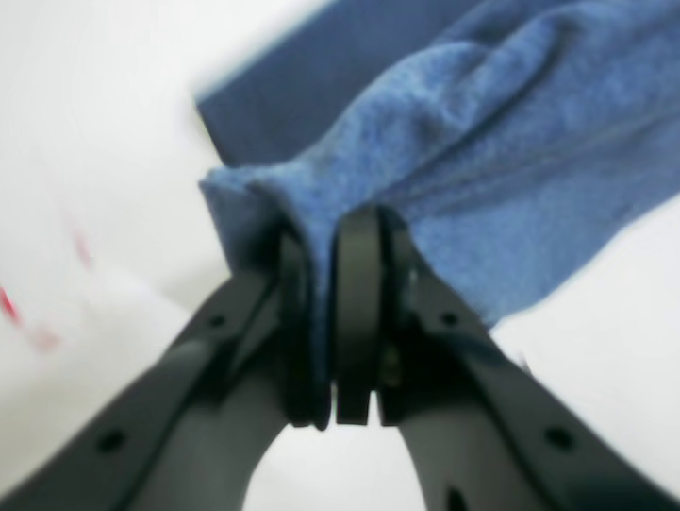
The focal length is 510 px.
(1) 10 cm — is pixel 545,436 closer than that to the camera? Write 1 for yes and 0 for no.
Solution: 1
(2) What's the camera depth reading for pixel 369,246?
Solution: 9.6 cm
(3) please estimate depth for pixel 84,393
Solution: 35.7 cm
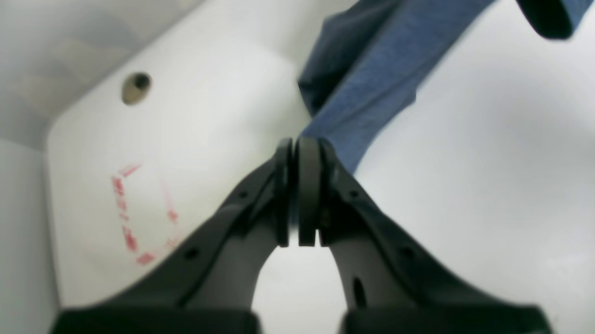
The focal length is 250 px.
(4) 20 cm — is pixel 254,54 closer than that to the camera? Write 1 for yes and 0 for no.
Solution: 0
(5) What's the camera depth reading for pixel 126,51?
Solution: 51.2 cm
(6) please estimate depth for pixel 374,249
Solution: 6.7 cm
